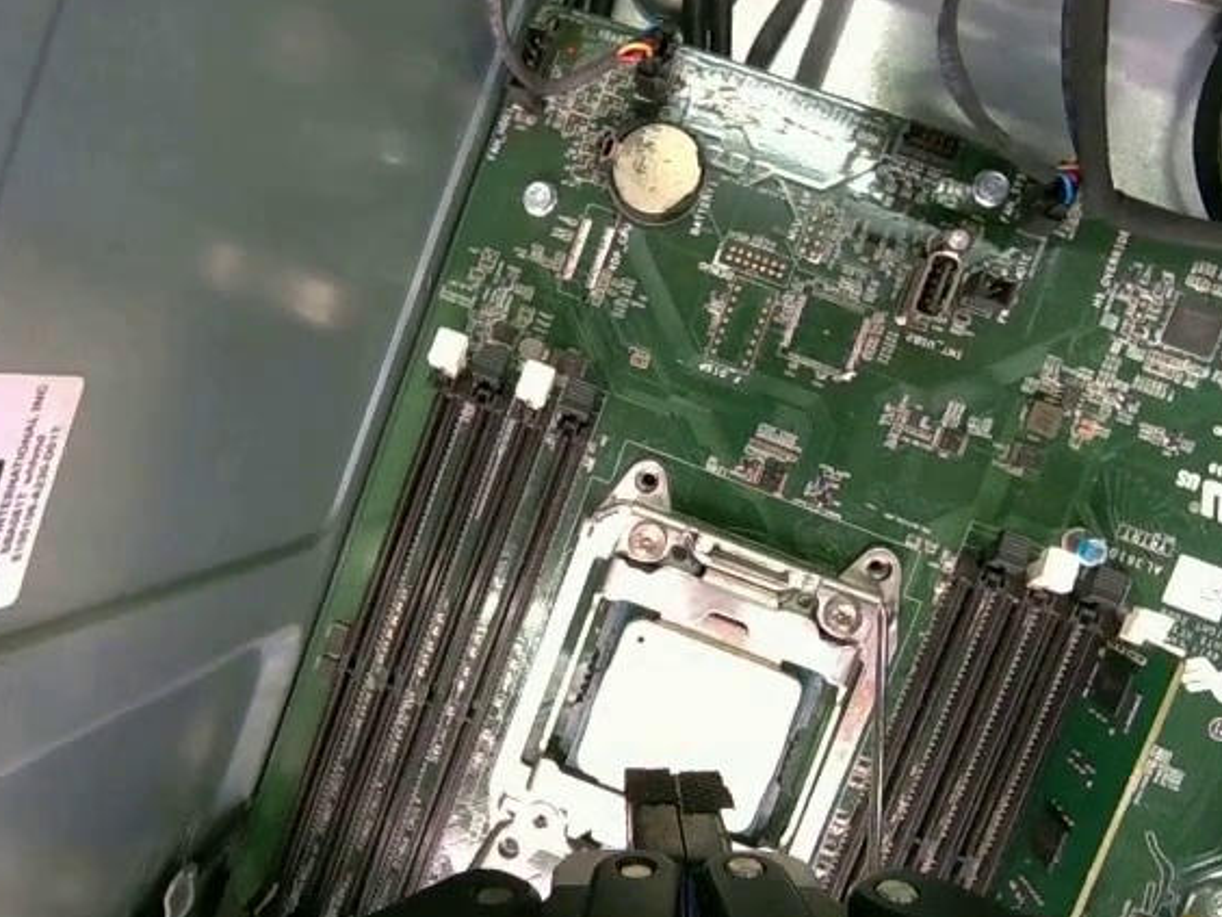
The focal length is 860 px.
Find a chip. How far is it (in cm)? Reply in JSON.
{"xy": [1197, 326], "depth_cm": 18.5}
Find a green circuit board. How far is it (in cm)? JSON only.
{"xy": [1103, 384], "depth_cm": 18.8}
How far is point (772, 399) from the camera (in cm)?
19.5
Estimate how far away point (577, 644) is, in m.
0.20
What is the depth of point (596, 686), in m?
0.20
